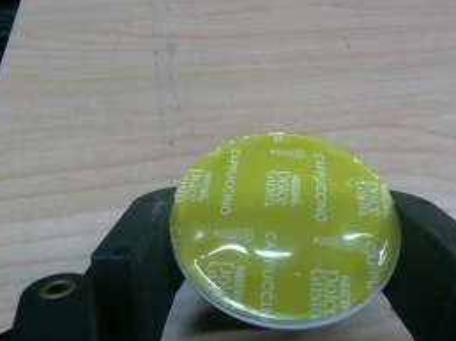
The yellow lid measures 53 mm across.
The camera is separated from the yellow lid by 88 mm.
